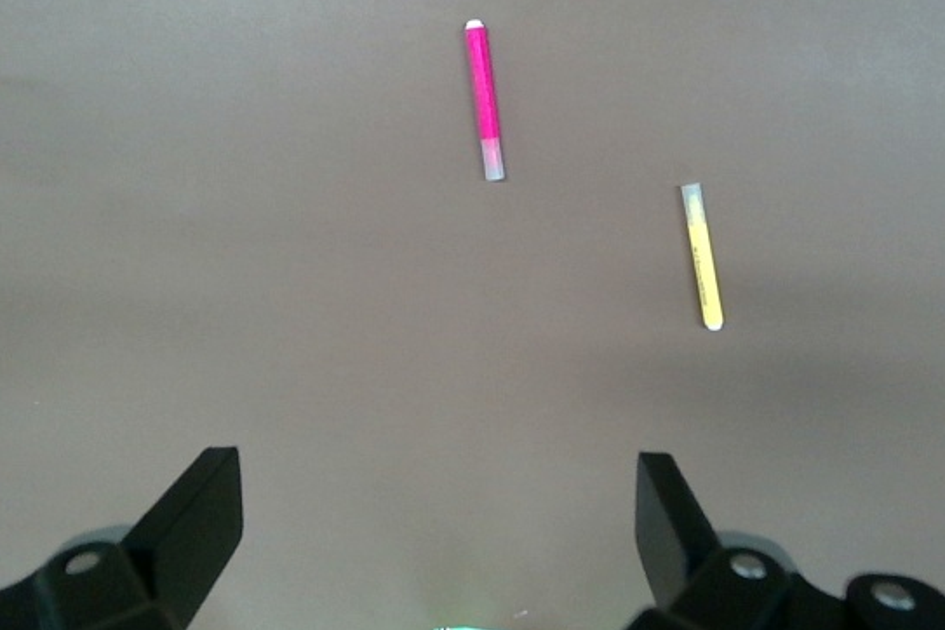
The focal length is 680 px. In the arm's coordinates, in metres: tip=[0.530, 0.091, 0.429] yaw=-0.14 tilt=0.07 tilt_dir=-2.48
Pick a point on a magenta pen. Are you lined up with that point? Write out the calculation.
Magenta pen: at (475, 30)
Where the gripper would land: (495, 211)
Offset right in the picture: about -0.014 m
Offset up in the picture: about 0.152 m
Picture right, in the arm's axes = (cos(yaw), sin(yaw)) = (cos(-0.14), sin(-0.14)) = (0.990, -0.140)
Picture up, in the arm's axes = (-sin(yaw), cos(yaw)) = (0.140, 0.990)
Move = offset right * picture right + offset up * picture up = -0.014 * (0.990, -0.140) + 0.152 * (0.140, 0.990) = (0.007, 0.152) m
New position = tip + move = (0.530, 0.091) + (0.007, 0.152) = (0.537, 0.243) m
Distance to move = sqrt(0.007^2 + 0.152^2) = 0.152 m
Lined up (within 0.02 m)? 0.152 >= 0.02, so no
